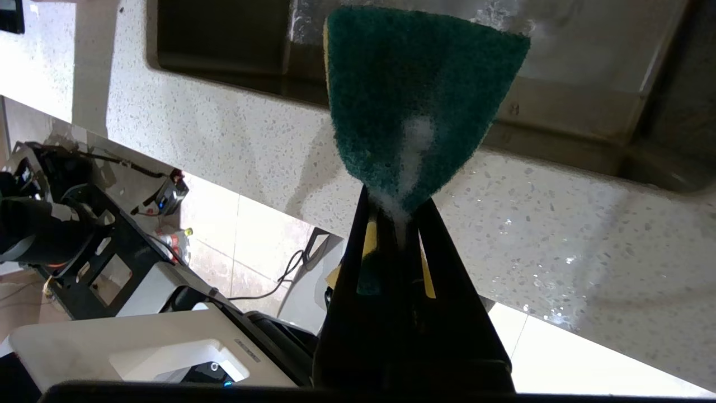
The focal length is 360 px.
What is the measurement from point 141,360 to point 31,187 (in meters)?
2.24

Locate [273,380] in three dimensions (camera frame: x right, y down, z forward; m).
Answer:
(-0.096, 0.199, 0.399)

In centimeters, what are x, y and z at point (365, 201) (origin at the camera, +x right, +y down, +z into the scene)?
(0.2, 0.0, 10.5)

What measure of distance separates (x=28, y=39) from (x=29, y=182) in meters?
1.87

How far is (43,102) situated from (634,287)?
73.6 centimetres

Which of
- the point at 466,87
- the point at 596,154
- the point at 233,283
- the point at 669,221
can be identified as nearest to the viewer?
the point at 466,87

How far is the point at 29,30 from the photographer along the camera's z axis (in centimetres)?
51.3

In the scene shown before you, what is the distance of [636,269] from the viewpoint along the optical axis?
220mm

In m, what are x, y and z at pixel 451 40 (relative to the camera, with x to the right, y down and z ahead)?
(0.023, -0.040, 0.091)

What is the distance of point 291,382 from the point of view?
41.5 centimetres

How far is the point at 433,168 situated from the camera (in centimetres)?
10.0

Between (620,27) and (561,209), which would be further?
(620,27)

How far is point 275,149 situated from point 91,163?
7.360 feet

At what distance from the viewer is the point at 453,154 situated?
0.10 metres

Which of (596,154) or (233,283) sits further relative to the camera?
(233,283)

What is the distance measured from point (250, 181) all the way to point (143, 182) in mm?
1860

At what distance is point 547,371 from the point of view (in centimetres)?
104.2

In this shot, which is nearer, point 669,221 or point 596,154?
point 669,221

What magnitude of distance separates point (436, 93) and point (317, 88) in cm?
45.6

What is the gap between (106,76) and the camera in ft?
1.44

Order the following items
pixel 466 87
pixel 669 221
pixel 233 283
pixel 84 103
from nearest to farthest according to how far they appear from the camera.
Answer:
1. pixel 466 87
2. pixel 669 221
3. pixel 84 103
4. pixel 233 283

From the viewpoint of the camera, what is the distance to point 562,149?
12.78 inches

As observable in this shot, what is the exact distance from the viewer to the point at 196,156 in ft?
1.25
